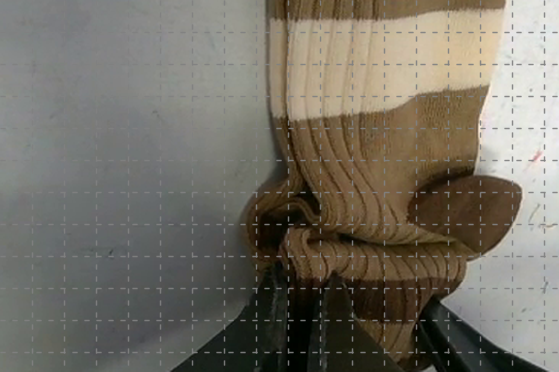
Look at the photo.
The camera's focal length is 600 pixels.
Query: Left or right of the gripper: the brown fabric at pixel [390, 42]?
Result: right
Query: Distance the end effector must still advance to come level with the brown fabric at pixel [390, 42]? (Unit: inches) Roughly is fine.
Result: approximately 2 inches
